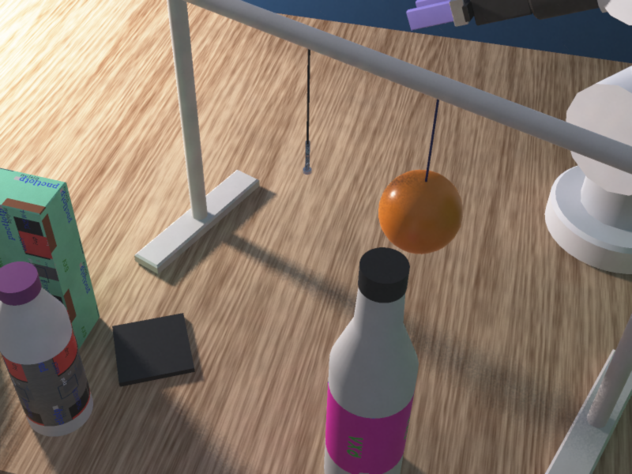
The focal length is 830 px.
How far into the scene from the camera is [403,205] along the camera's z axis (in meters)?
0.627

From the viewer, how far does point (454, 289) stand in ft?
2.595

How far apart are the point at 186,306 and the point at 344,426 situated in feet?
0.829

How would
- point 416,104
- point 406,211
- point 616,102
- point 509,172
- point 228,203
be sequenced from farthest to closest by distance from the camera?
point 416,104 > point 509,172 > point 228,203 > point 616,102 > point 406,211

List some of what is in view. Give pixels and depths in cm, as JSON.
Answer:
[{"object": "ball", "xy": [420, 212], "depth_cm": 62.3}, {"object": "bottle", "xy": [41, 353], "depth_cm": 59.7}, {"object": "tile", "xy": [152, 349], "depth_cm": 72.6}]

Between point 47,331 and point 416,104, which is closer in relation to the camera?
point 47,331

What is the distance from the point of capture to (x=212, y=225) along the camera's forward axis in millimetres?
843

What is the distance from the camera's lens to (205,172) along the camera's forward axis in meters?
0.908

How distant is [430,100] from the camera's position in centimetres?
101.4

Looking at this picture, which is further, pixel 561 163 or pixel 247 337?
pixel 561 163

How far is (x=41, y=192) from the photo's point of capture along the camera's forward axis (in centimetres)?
63.5

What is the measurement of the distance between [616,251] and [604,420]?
19.1cm

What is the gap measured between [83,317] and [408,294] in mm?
298

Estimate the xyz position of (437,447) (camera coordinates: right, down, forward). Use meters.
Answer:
(0.098, 0.170, 0.667)

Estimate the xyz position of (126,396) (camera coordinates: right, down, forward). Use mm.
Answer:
(-160, 134, 697)

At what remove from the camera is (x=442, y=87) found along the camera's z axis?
1.848 ft

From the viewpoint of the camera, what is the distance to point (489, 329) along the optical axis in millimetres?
757

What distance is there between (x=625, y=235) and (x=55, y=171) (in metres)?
0.596
